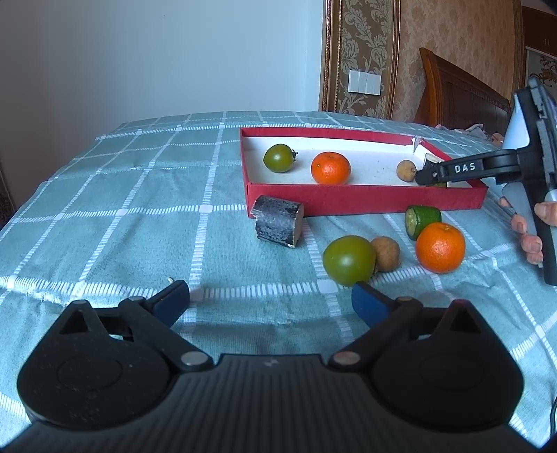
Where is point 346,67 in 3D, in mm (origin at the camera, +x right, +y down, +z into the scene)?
(285, -574, 819)

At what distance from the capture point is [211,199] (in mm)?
261

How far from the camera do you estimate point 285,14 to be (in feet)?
2.33

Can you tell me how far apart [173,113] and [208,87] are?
0.15 meters

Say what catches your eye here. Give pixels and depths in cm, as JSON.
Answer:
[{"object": "checked teal cloth", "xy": [139, 216], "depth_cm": 23.0}]

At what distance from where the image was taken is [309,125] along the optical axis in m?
0.52

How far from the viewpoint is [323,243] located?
0.21 meters

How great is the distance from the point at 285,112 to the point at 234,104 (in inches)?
11.09

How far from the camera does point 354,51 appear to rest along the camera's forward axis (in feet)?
2.60

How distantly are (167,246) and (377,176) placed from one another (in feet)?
0.88

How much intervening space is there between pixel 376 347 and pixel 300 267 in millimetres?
121

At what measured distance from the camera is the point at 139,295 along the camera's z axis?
153 mm

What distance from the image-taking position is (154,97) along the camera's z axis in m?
0.72

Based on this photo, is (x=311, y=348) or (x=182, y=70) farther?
(x=182, y=70)

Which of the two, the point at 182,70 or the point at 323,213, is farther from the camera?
the point at 182,70

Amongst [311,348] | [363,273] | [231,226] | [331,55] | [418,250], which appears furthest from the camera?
[331,55]

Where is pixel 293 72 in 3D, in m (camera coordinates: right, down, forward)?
(0.087, -0.548, 0.849)

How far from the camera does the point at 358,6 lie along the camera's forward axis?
2.259 ft
